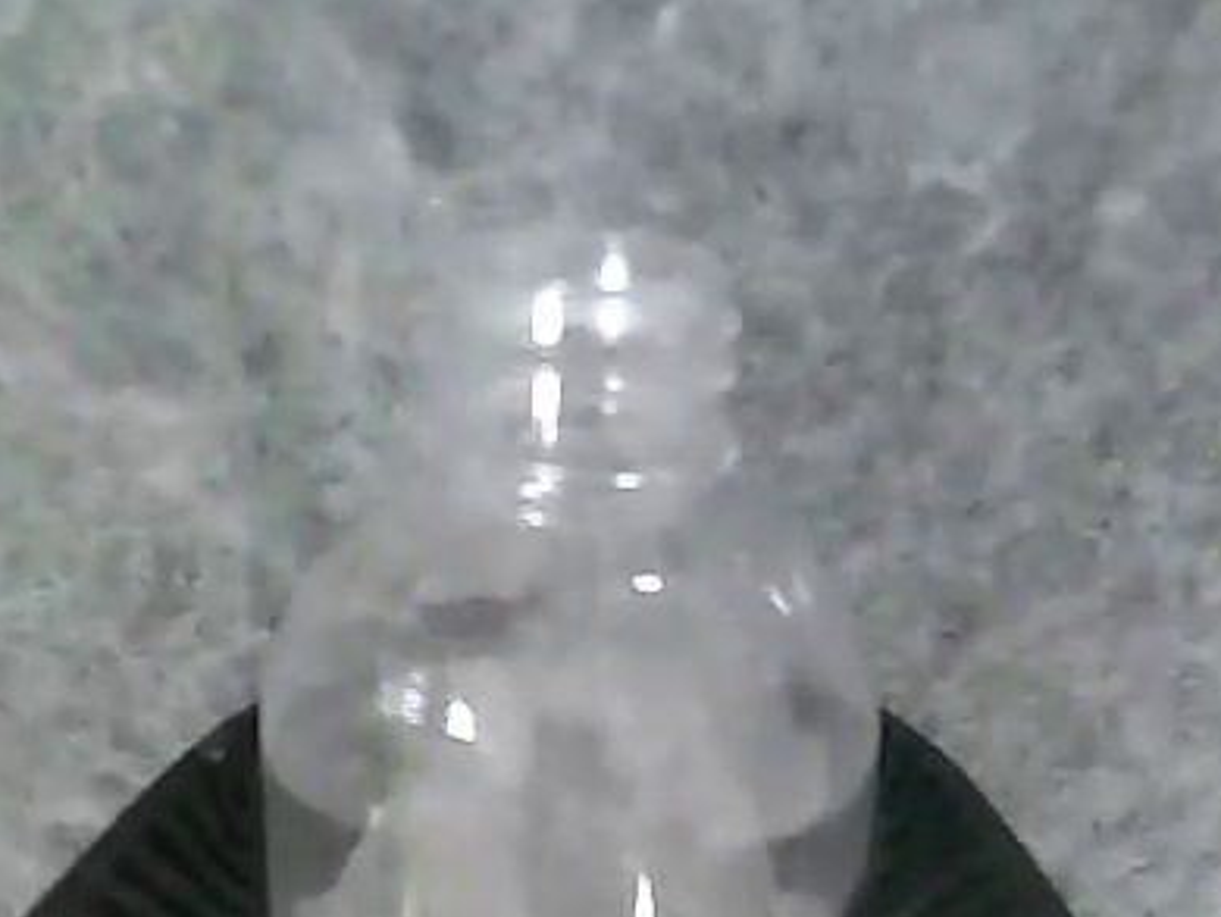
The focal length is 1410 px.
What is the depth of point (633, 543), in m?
0.107
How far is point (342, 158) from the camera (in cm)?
10.3
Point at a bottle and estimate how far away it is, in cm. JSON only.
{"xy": [574, 712], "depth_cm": 10.8}
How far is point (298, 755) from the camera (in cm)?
11.0
